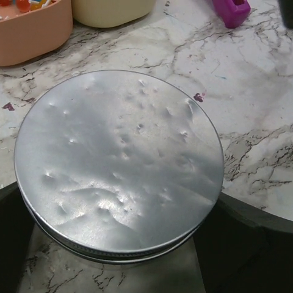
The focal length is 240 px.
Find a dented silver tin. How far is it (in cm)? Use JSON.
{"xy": [119, 161], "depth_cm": 9.0}
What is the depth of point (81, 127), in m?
0.096
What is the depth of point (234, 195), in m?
0.159
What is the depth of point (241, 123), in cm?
19.0
